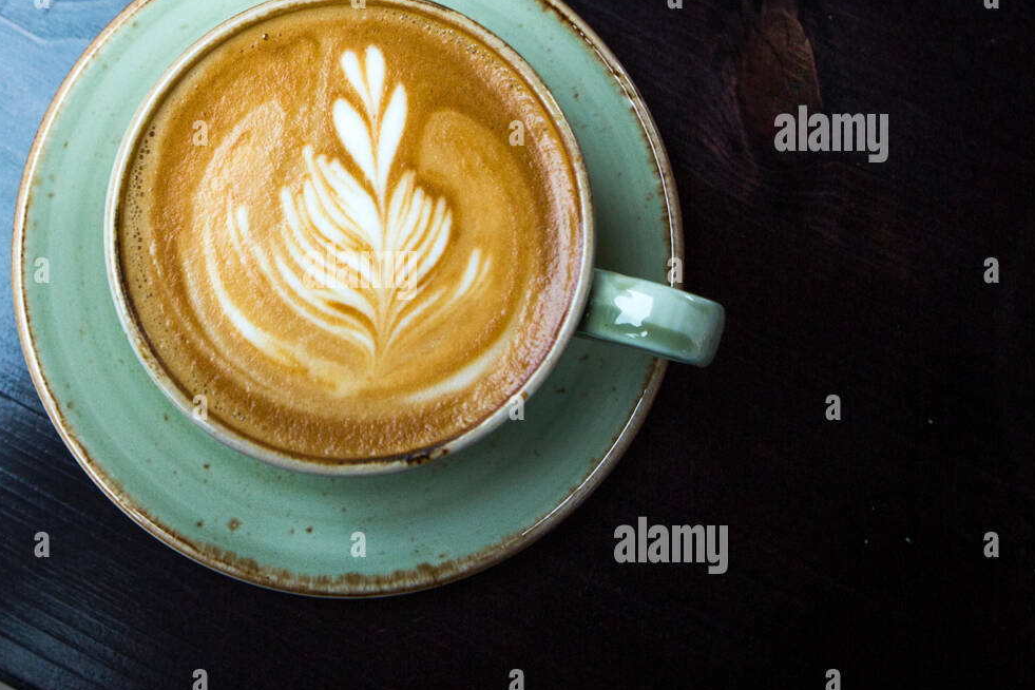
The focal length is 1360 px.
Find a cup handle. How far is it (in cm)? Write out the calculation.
Location: (652, 318)
Edges: (589, 300), (721, 337)
Size in pixels = √((721 − 589)² + (337 − 300)²) = 137 px
Physical size ≈ 2.9 cm
Depth = focal length × physical size / size in pixels = 1360 × 2.9 / 137 = 28.8 cm
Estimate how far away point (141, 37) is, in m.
0.319
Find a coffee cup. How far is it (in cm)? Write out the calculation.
Location: (363, 236)
Edges: (116, 171), (720, 330)
Size in pixels = √((720 − 116)² + (330 − 171)²) = 625 px
Physical size ≈ 13.9 cm
Depth = focal length × physical size / size in pixels = 1360 × 13.9 / 625 = 30.2 cm
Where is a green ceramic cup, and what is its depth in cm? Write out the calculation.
Location: (587, 312)
Edges: (109, 186), (717, 334)
Size in pixels = √((717 − 109)² + (334 − 186)²) = 626 px
Physical size ≈ 13.4 cm
Depth = focal length × physical size / size in pixels = 1360 × 13.4 / 626 = 29.1 cm
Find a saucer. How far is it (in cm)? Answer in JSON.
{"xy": [254, 491], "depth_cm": 32.2}
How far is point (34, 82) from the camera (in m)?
0.353
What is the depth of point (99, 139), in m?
0.318
